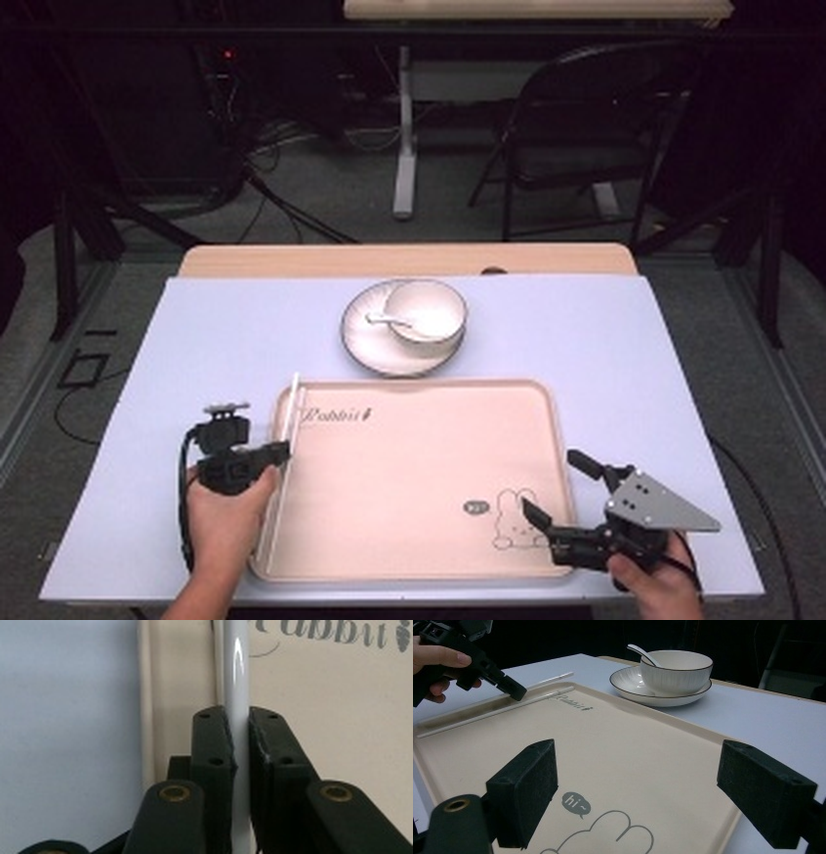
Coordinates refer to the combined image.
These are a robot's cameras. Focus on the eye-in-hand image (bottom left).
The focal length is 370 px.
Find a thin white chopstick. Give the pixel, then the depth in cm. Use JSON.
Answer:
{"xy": [237, 663], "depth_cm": 10.1}

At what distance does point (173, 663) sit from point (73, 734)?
0.039 metres

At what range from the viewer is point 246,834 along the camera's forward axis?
95 millimetres

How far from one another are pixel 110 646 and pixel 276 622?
6.4cm

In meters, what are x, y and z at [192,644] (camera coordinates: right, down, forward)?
(-0.005, -0.032, 0.126)

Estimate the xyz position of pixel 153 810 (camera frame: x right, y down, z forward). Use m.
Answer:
(-0.010, 0.013, 0.067)

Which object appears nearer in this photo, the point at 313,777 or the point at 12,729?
the point at 313,777

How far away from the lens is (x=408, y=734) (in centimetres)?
15.3

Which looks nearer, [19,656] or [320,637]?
[19,656]

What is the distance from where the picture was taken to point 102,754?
0.366 feet

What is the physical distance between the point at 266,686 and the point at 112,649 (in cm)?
5.5

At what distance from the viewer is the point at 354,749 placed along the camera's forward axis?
14.0cm

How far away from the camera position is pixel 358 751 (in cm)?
14.1

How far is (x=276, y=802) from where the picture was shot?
7.8 centimetres

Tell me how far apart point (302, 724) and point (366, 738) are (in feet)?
0.098

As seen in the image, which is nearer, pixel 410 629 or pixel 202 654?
pixel 202 654

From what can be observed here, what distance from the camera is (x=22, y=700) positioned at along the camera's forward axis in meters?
0.107

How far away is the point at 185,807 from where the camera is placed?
0.068 meters
